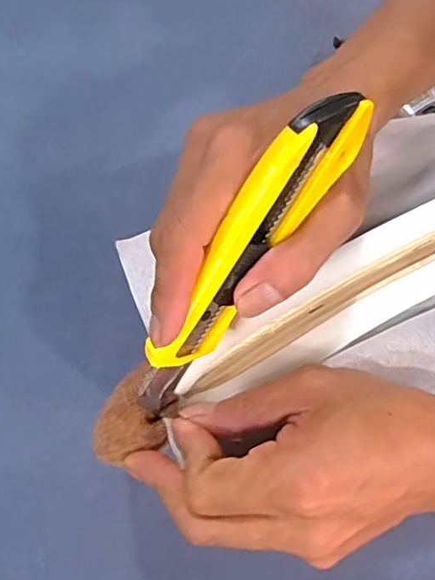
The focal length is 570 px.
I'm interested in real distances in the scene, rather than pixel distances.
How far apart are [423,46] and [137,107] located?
0.35 m

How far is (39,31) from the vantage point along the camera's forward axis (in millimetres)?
596

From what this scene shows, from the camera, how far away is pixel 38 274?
509 mm

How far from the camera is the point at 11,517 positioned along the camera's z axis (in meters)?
0.45

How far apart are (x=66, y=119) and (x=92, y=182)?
7.6 centimetres

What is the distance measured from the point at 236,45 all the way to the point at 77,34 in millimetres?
168

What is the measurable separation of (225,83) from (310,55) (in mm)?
97

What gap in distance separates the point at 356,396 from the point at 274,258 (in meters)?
0.07

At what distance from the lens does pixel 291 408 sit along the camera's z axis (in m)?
0.26

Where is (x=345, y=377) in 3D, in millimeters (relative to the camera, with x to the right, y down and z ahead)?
(58, 38, 258)

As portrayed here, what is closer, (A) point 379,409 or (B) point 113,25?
(A) point 379,409

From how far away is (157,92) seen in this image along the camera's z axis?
56.8 cm

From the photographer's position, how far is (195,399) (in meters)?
0.28

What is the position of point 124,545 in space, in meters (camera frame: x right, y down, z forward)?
(-0.067, 0.186, 0.444)

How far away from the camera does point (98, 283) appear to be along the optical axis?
503mm

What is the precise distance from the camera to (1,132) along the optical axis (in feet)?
1.82

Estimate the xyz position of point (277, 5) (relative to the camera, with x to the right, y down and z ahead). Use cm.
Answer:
(6.7, -31.9, 61.3)

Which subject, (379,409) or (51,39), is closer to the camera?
(379,409)

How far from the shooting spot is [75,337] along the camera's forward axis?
488mm

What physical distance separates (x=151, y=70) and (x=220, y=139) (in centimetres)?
39.5
